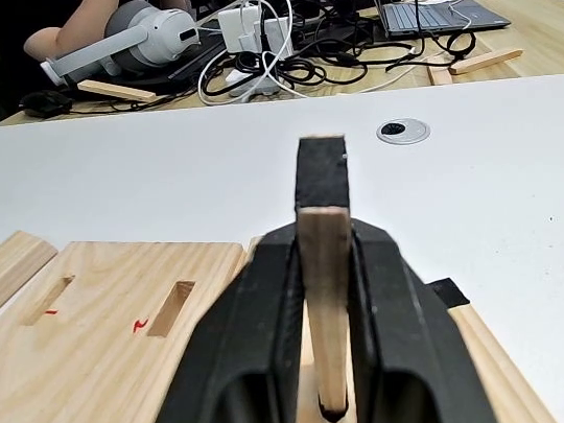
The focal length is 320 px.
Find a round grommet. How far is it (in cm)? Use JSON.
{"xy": [401, 132], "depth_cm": 35.4}
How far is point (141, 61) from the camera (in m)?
0.589
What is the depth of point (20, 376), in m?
0.159
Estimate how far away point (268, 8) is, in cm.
55.7
